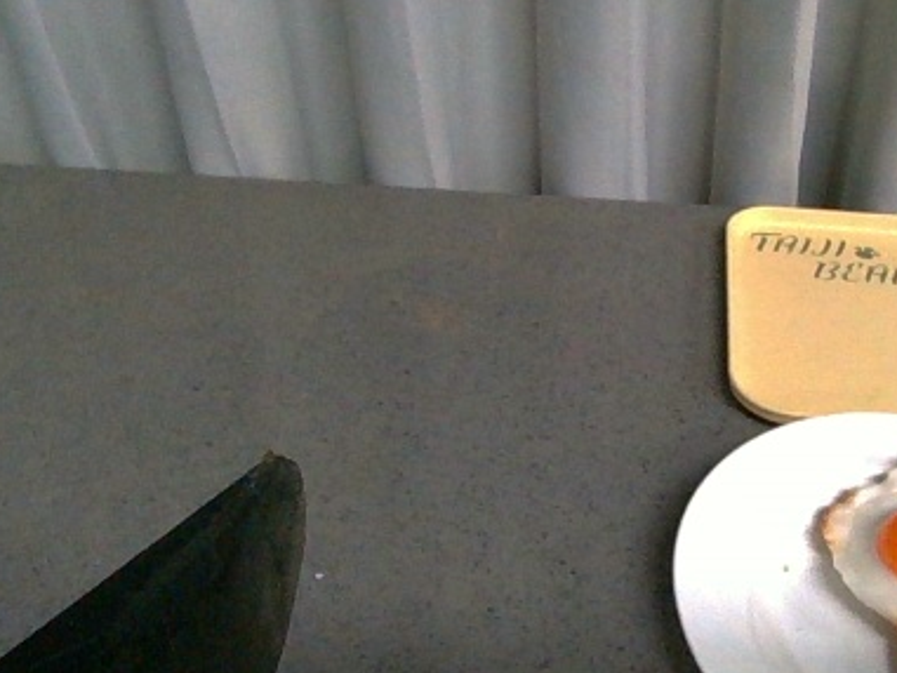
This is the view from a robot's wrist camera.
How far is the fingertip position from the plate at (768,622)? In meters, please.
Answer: 0.301
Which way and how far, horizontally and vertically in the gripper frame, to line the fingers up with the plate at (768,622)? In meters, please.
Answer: 0.063 right, then 0.232 down
